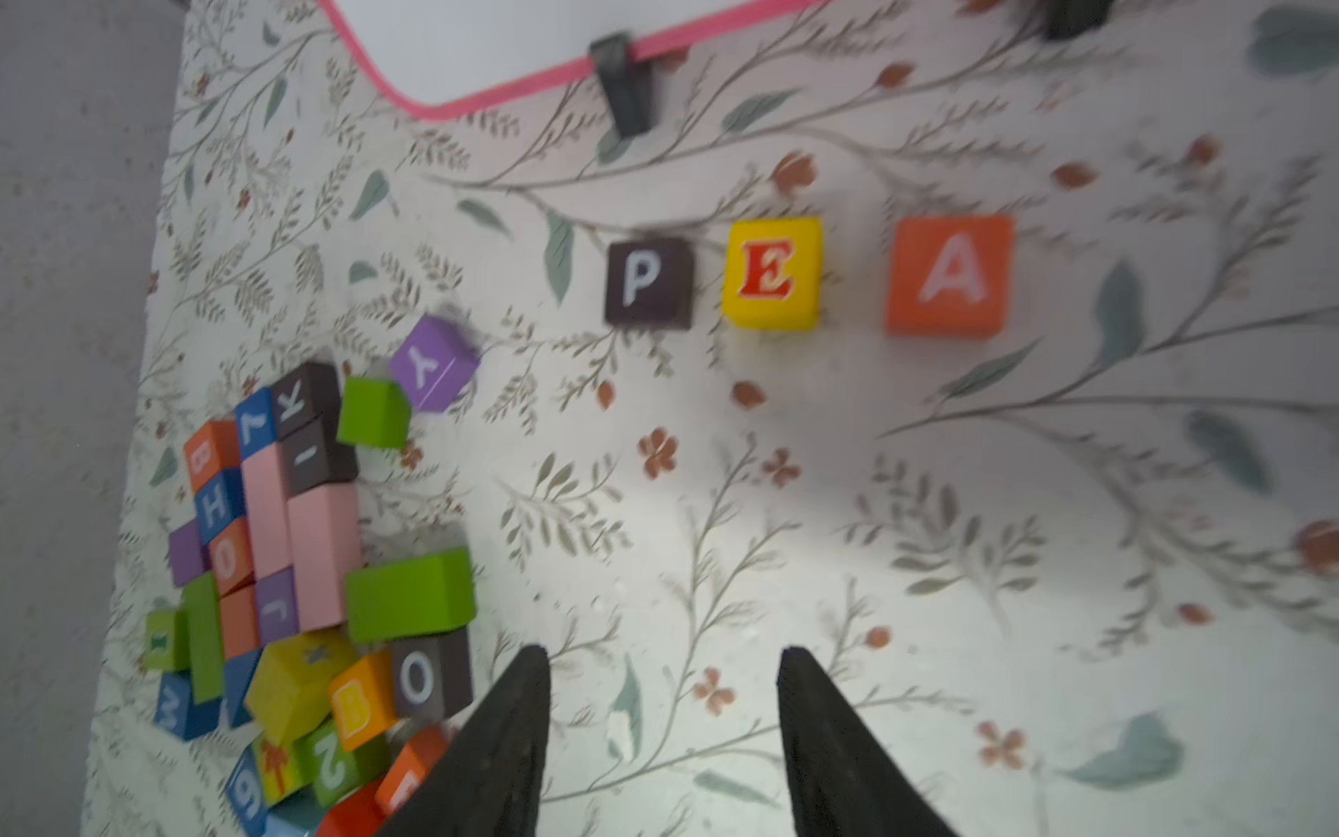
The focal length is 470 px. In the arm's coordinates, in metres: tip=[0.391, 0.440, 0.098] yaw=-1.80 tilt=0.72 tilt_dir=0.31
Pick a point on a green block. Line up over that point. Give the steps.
Green block: at (411, 597)
Spot straight below the gripper: (752, 599)
Error right in the image: about -0.141 m
Error up in the image: about -0.009 m
Image right, in the arm's axes = (cos(yaw), sin(yaw)) = (cos(-1.80), sin(-1.80)) = (-0.227, -0.974)
Image up, in the arm's axes = (-sin(yaw), cos(yaw)) = (0.974, -0.227)
Move = error right * image right + error up * image up = -0.141 * (-0.227, -0.974) + (-0.009) * (0.974, -0.227) = (0.023, 0.139) m
Goal = tip + move = (0.391, 0.440) + (0.023, 0.139) = (0.414, 0.579) m
Distance to move = sqrt(0.023^2 + 0.139^2) = 0.141 m
Lined up before moving (within 0.02 m)? 0.141 >= 0.02, so no
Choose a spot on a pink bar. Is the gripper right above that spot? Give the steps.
Pink bar: at (262, 466)
Spot straight below the gripper: (752, 599)
Error right in the image: about -0.250 m
Error up in the image: about 0.042 m
Image right, in the arm's axes = (cos(yaw), sin(yaw)) = (cos(-1.80), sin(-1.80)) = (-0.227, -0.974)
Image up, in the arm's axes = (-sin(yaw), cos(yaw)) = (0.974, -0.227)
Move = error right * image right + error up * image up = -0.250 * (-0.227, -0.974) + 0.042 * (0.974, -0.227) = (0.098, 0.234) m
Goal = tip + move = (0.391, 0.440) + (0.098, 0.234) = (0.489, 0.674) m
Distance to move = sqrt(0.098^2 + 0.234^2) = 0.254 m
Lined up (within 0.02 m)? 0.254 >= 0.02, so no
